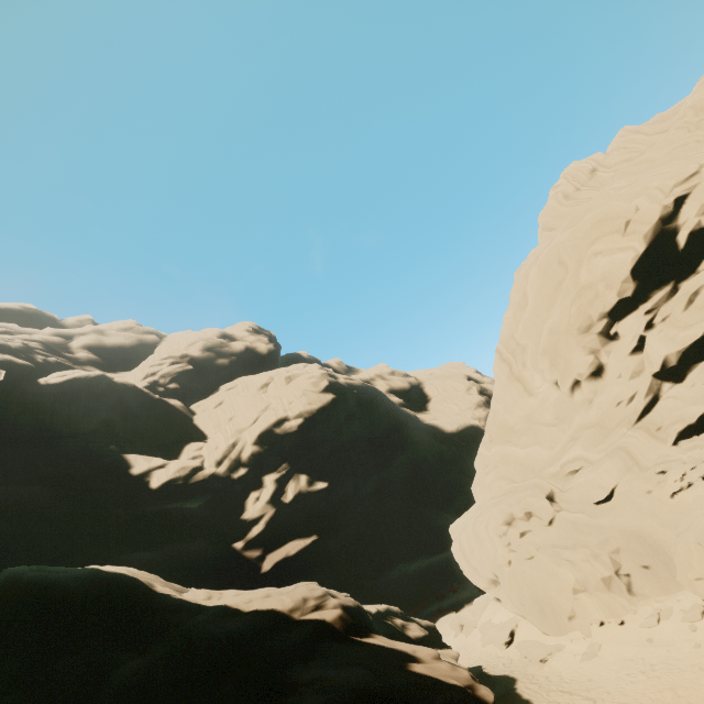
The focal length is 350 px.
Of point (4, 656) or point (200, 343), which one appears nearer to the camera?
point (4, 656)

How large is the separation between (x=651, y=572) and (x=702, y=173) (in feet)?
69.0

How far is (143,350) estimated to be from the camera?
255 ft

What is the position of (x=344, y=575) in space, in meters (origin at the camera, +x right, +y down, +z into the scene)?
(-0.88, 27.40, 43.09)

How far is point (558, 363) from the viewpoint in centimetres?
2253

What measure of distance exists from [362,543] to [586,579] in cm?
3211

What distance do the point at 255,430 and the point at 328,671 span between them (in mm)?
41502

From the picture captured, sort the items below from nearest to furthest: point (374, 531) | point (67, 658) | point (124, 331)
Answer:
point (67, 658) < point (374, 531) < point (124, 331)

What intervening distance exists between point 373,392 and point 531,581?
44596 mm

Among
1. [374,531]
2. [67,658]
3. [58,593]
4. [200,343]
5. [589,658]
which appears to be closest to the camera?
[67,658]

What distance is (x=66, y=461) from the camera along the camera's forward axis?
137 ft

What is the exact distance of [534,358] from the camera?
25.2 meters

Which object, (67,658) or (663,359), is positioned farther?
(663,359)

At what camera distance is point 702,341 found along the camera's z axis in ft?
57.3

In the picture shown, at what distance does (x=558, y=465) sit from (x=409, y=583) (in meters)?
33.5

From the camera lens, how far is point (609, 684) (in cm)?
1334

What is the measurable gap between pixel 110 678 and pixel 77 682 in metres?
0.74

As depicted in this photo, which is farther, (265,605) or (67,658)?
(265,605)

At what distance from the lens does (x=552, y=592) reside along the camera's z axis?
17.9m

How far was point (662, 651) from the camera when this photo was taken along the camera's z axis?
13320mm

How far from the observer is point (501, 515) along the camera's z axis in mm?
21375

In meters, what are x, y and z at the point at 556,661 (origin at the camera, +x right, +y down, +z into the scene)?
(9.47, 14.36, 16.33)

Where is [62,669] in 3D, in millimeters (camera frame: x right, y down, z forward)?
(-6928, 7586, 8414)
